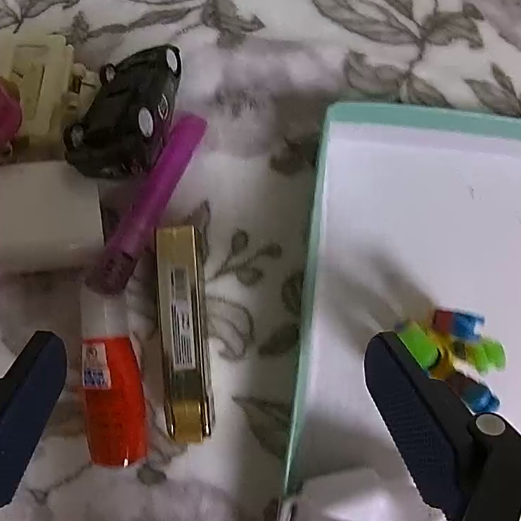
- If the photo were read like a map with north at the top, which of the black toy car or the blurred multicoloured block toy would be further south?
- The blurred multicoloured block toy
- Which one, the black toy car or the white plug adapter, is not the leftmost of the two?
- The black toy car
- If a detector's box for the white plug adapter landed squarely on the black toy car, is the box displaced to the right or left of where it belongs?
- Right
- If the blurred multicoloured block toy tows the orange-and-white glue bottle @ [110, 377] behind it, which way is the pair heading in the image, right or left?
- Right
- Compared with the right side of the image, does the left side show more or less of the blurred multicoloured block toy?
- Less
